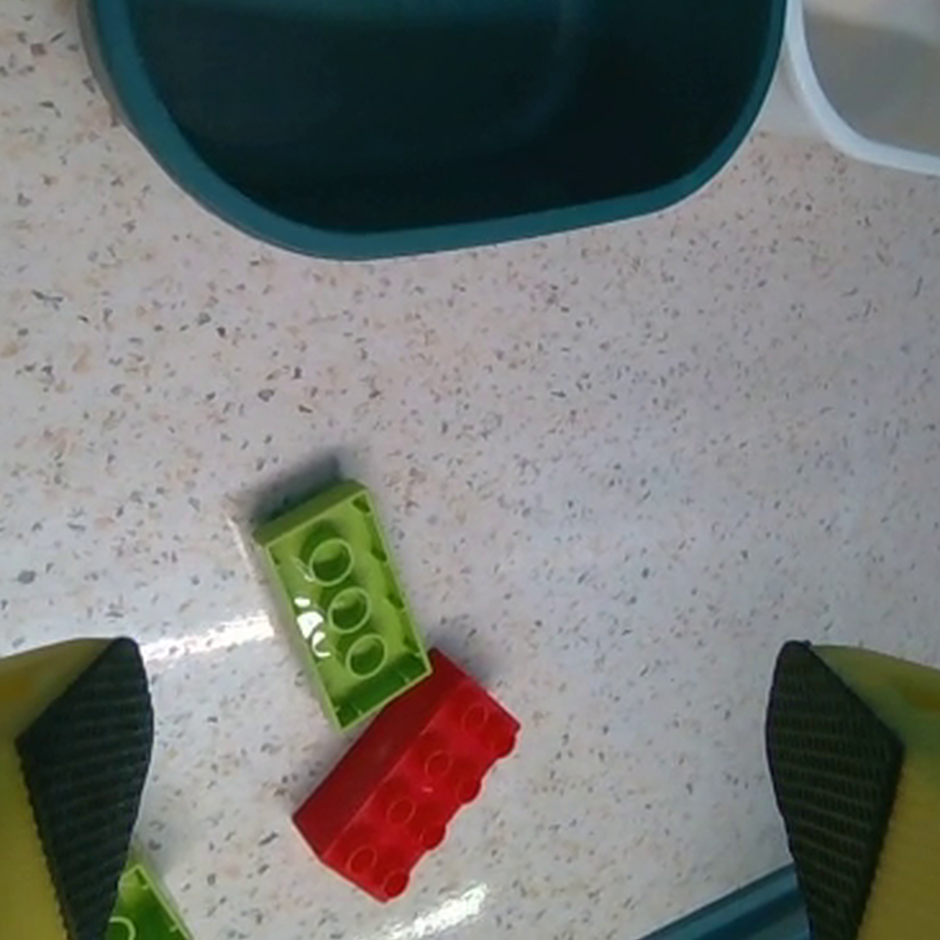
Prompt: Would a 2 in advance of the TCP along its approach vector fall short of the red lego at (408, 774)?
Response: Yes.

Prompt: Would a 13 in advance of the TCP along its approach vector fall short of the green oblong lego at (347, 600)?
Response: No.

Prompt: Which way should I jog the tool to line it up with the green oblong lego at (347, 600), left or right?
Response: Left.

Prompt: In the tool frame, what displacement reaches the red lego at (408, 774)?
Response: Left by 0.014 m, down by 0.168 m, forward by 0.125 m.

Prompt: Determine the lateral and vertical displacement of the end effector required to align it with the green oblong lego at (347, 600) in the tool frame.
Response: Left by 0.031 m, down by 0.118 m.

